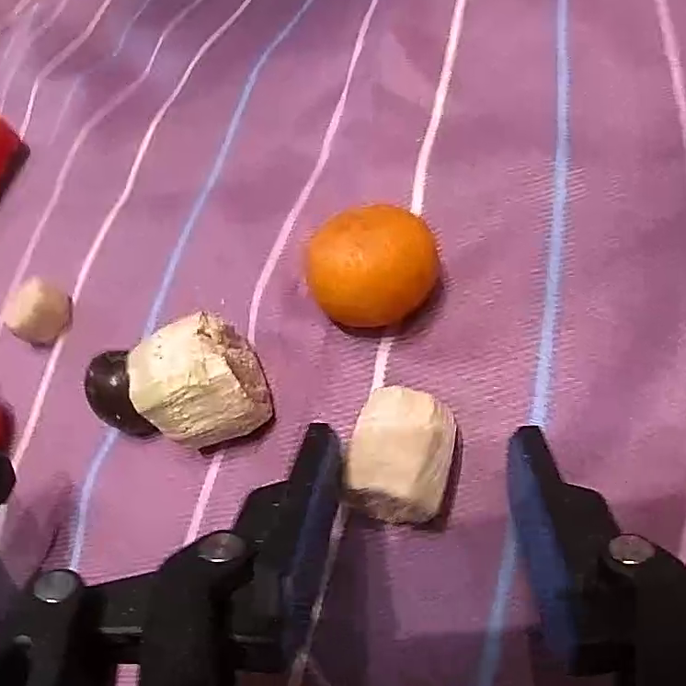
camera depth of the dark fruit located at (108, 387)	142 mm.
the orange located at (373, 258) distance from lens	136 mm.
the orange located at (373, 258) est. width	34 mm.
estimated 3D distance, the orange located at (373, 258) to the dark fruit located at (108, 387)	85 mm.
